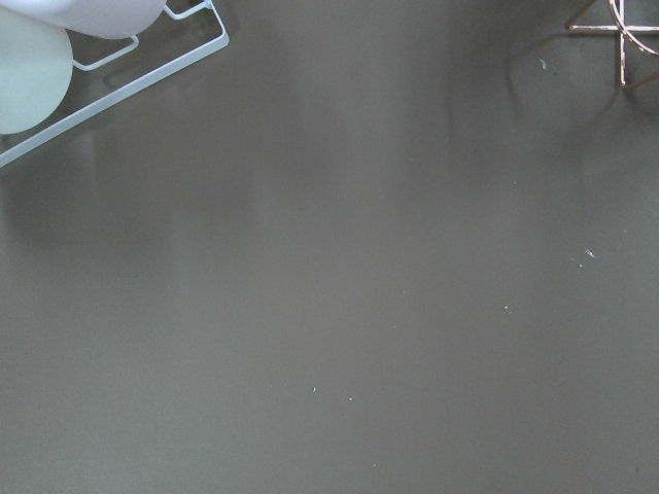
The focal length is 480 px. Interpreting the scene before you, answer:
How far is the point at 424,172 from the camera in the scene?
0.347 m

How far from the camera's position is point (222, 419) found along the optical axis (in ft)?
1.148

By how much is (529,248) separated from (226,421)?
255 mm

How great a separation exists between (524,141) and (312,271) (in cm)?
18.0

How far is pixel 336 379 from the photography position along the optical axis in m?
0.350

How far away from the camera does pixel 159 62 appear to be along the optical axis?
34.5 cm

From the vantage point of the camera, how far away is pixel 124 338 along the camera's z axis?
349mm

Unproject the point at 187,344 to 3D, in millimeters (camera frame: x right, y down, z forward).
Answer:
(-103, 69, 349)

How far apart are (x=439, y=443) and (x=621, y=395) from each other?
139 millimetres

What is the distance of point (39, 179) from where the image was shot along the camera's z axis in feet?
1.138

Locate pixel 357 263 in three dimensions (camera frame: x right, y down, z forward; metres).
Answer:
(0.020, 0.010, 0.348)

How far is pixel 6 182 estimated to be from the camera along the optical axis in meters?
0.347

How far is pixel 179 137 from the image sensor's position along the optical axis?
34.7 cm

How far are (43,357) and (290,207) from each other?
21.1 centimetres

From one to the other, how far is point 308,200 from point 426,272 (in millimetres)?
101

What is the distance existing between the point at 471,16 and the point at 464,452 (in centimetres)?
31.7

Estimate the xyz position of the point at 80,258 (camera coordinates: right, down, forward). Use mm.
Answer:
(-181, 7, 348)

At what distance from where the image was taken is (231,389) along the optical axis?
350 millimetres
